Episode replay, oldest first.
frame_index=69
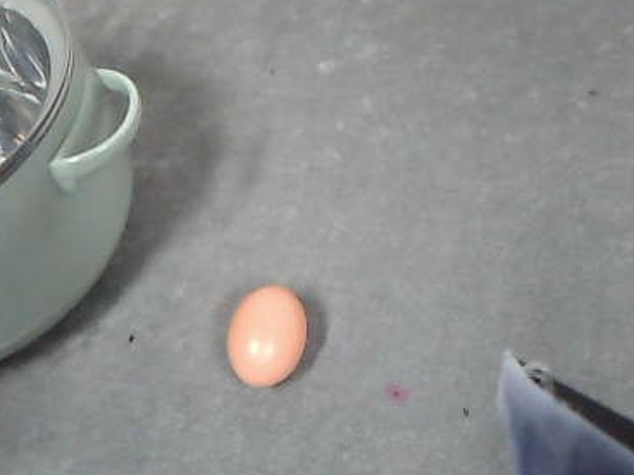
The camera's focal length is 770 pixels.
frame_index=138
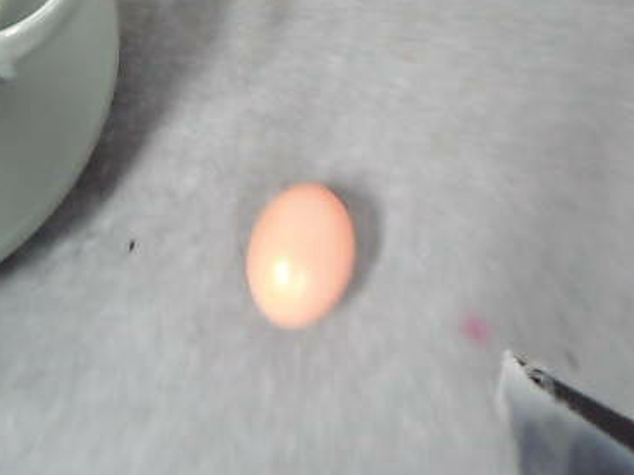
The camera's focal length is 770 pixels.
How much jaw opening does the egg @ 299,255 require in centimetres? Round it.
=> About 4 centimetres.
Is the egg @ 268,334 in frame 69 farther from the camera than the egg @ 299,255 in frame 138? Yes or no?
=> Yes.
